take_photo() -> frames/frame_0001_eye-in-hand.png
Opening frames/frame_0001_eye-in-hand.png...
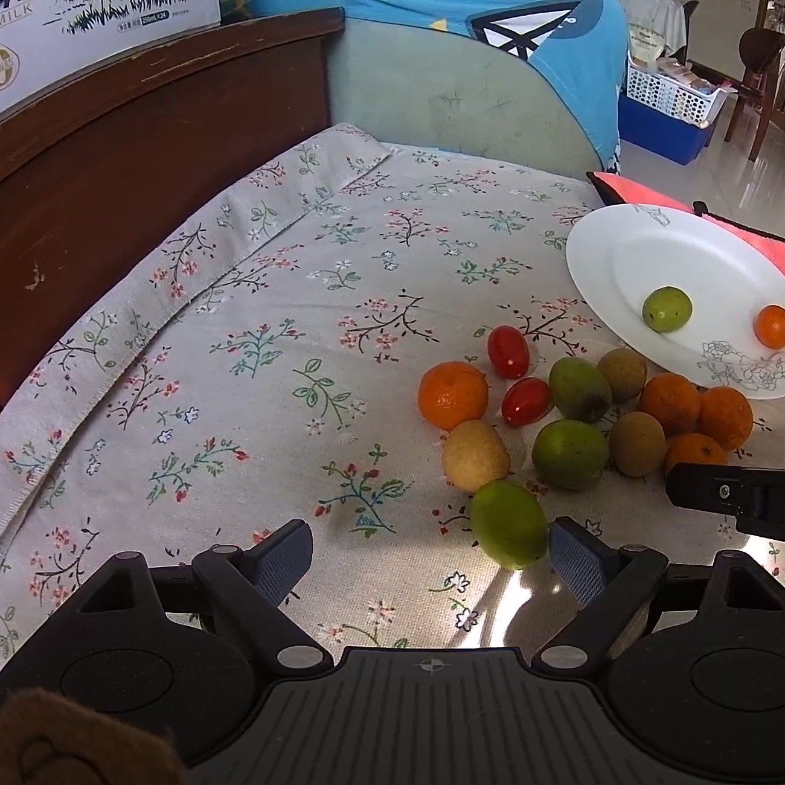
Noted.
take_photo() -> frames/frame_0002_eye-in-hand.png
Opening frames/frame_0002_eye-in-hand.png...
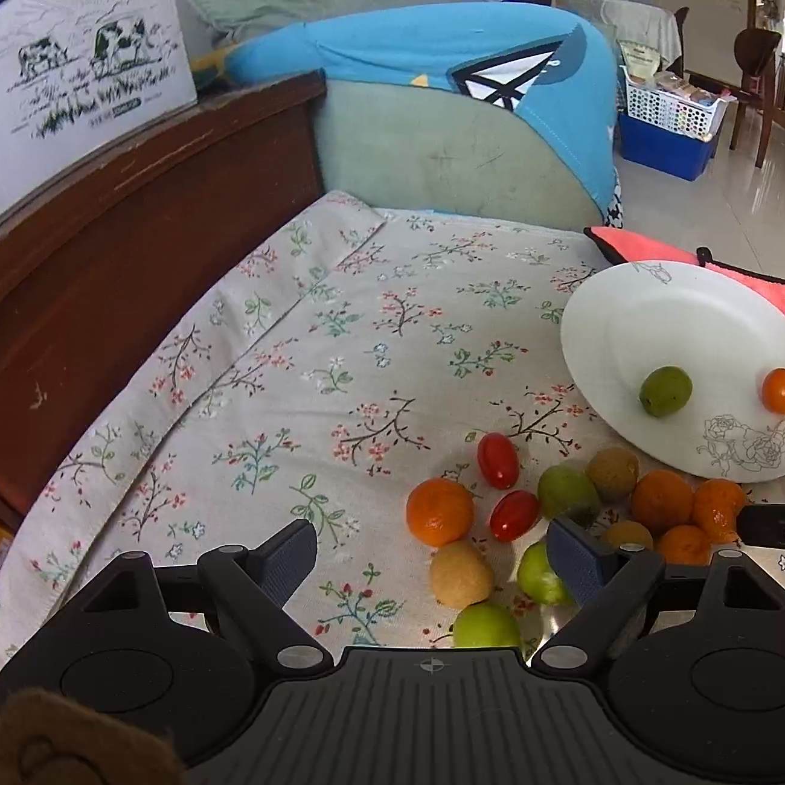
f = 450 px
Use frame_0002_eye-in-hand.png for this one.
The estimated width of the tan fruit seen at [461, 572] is 2.7 centimeters.
